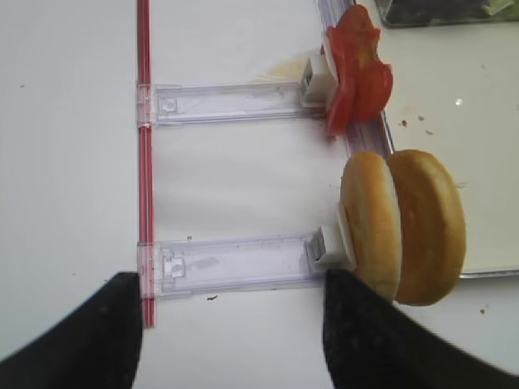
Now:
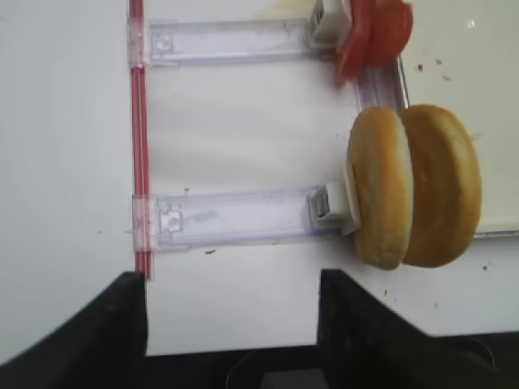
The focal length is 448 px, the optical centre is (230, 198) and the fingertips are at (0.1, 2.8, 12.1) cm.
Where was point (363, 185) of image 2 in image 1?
[355, 225]
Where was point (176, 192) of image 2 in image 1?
[179, 239]
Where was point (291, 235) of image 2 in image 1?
[290, 280]
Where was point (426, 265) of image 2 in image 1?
[422, 303]
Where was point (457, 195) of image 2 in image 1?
[442, 229]
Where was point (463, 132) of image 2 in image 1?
[444, 172]
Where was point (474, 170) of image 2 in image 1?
[456, 204]
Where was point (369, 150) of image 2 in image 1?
[357, 189]
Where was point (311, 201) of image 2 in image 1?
[308, 246]
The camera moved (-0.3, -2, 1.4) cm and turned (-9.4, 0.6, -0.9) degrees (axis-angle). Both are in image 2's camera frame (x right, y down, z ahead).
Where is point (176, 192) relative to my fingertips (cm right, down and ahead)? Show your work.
Same point in image 1: (179, 239)
Lens distortion: small
Without the rotation = (179, 239) rotated by (9.4, -0.6, 0.9) degrees = (174, 164)
Disparity in y = 164 - 192 = -28 px
Pixels from centre = 164 - 198 = -34 px
Depth = (focal length * move down - pixels from centre * move ahead) / disparity = (448 * (-2) - (-34) * 1.4) / (-28) = (-896 - (-47.6)) / (-28) = -848.4 / (-28) = 30.3 cm
Right of the camera = (x - centre x) * depth / focal length = (176 - 230) * 30.3 / 448 = -3.7 cm
Down from the camera = (y - centre y) * depth / focal length = (192 - 198) * 30.3 / 448 = -0.4 cm
From the fingertips = (right, down, depth) - fingertips = (-3.7, -0.4, 30.3) - (0.1, 2.8, 12.1) = (-3.8, -3.2, 18.2) cm
Between the fingers? no
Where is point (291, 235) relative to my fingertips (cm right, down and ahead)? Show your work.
Same point in image 1: (290, 280)
Lens distortion: small
Without the rotation = (290, 280) rotated by (9.4, -0.6, 0.9) degrees = (284, 206)
Disparity in y = 206 - 235 = -29 px
Pixels from centre = 206 - 198 = 8 px
Depth = (focal length * move down - pixels from centre * move ahead) / disparity = (448 * (-2) - 8 * 1.4) / (-29) = (-896 - 11.2) / (-29) = -907.2 / (-29) = 31.3 cm
Right of the camera = (x - centre x) * depth / focal length = (291 - 230) * 31.3 / 448 = 4.3 cm
Down from the camera = (y - centre y) * depth / focal length = (235 - 198) * 31.3 / 448 = 2.6 cm
From the fingertips = (right, down, depth) - fingertips = (4.3, 2.6, 31.3) - (0.1, 2.8, 12.1) = (4.2, -0.2, 19.2) cm
Between the fingers? no
